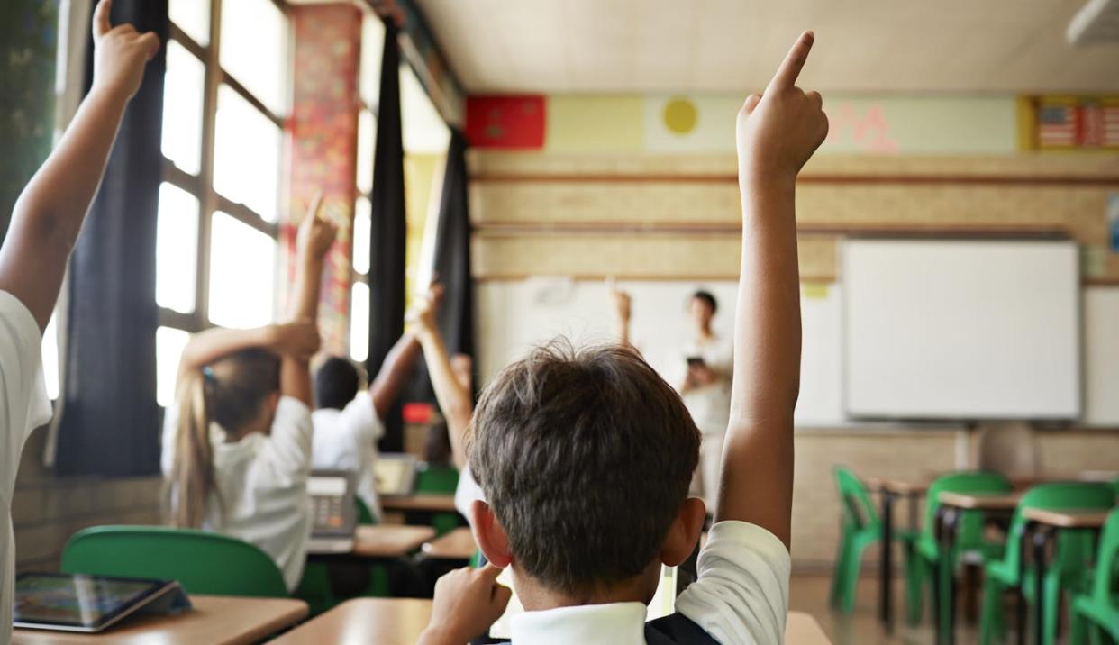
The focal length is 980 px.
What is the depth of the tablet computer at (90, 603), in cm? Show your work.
Edge pixels: (15, 595), (190, 607)
True span ≈ 24.4 cm
Span in the image = √((190 − 15)² + (607 − 595)²) = 175 px
Distance from the camera = focal length × true span / span in the image = 980 × 24.4 / 175 = 136.6 cm
